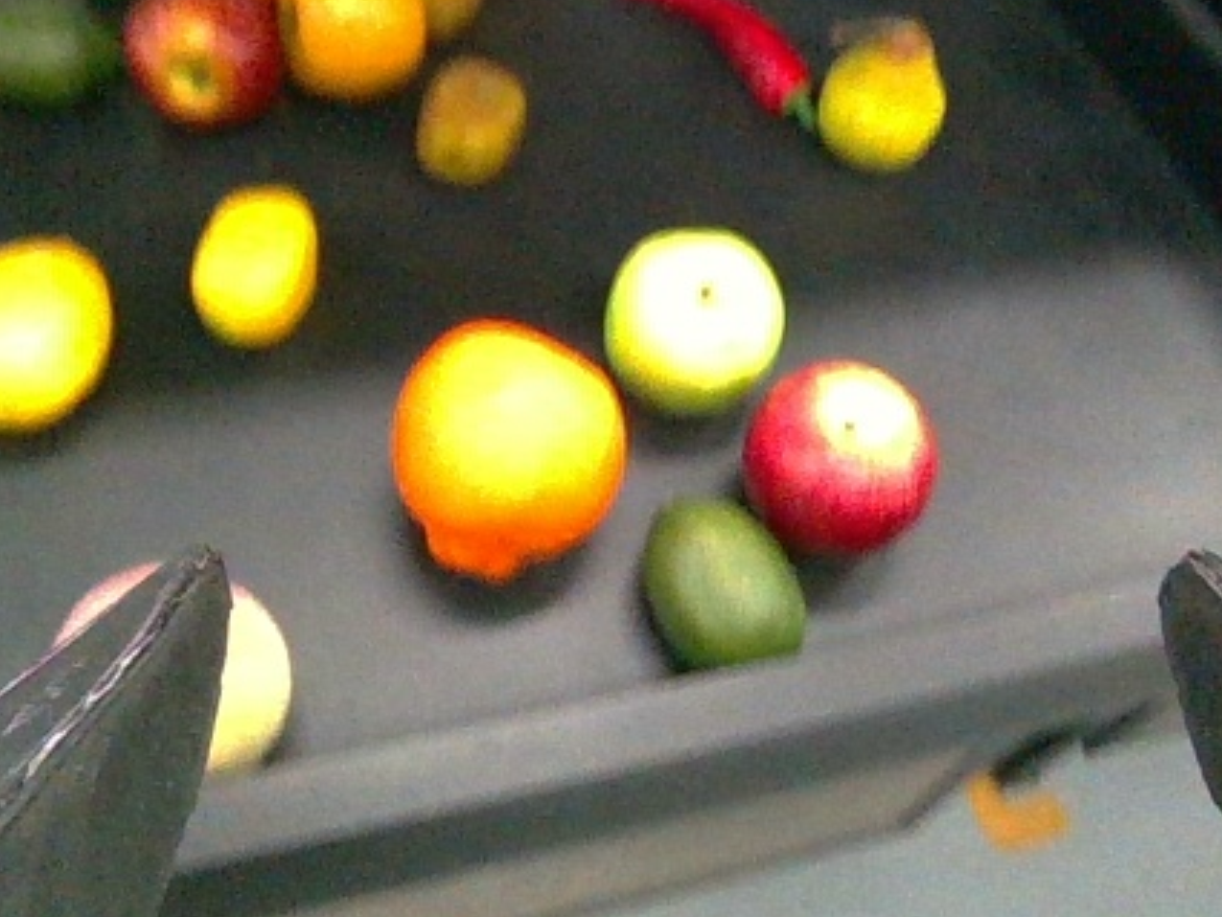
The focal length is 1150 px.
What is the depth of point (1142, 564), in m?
0.539
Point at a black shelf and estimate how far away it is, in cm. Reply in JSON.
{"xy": [1053, 323], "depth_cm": 62.6}
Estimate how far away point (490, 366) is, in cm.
46.0
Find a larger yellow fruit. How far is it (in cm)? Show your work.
Position in the image: (21, 334)
Opposite edges: (21, 240), (21, 435)
Span in the image = 435 - 240 = 195 px
Real span ~ 8.5 cm
Depth = focal length * real span / span in the image = 1150 * 8.5 / 195 = 50.1 cm
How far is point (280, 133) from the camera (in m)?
0.629
